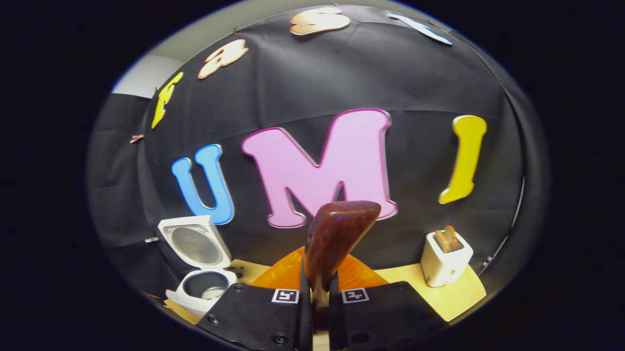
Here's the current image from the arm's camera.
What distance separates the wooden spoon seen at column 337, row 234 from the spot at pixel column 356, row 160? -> The straight-line distance between the wooden spoon seen at column 337, row 234 and the spot at pixel column 356, row 160 is 30.7 cm.
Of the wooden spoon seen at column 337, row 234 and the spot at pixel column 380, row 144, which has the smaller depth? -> Of the wooden spoon seen at column 337, row 234 and the spot at pixel column 380, row 144, the camera is closer to the wooden spoon seen at column 337, row 234.
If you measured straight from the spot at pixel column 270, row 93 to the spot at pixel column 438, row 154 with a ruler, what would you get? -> The segment joining the spot at pixel column 270, row 93 and the spot at pixel column 438, row 154 has a length of 46.6 cm.
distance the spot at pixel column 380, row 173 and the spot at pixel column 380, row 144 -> The direct distance between the spot at pixel column 380, row 173 and the spot at pixel column 380, row 144 works out to 8.1 cm.
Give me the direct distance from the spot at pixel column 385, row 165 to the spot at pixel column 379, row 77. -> From the spot at pixel column 385, row 165 to the spot at pixel column 379, row 77 it is 24.9 cm.
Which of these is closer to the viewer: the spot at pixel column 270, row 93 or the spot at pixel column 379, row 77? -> Comparing how far the spot at pixel column 270, row 93 and the spot at pixel column 379, row 77 are from the camera, the nearer is the spot at pixel column 379, row 77.
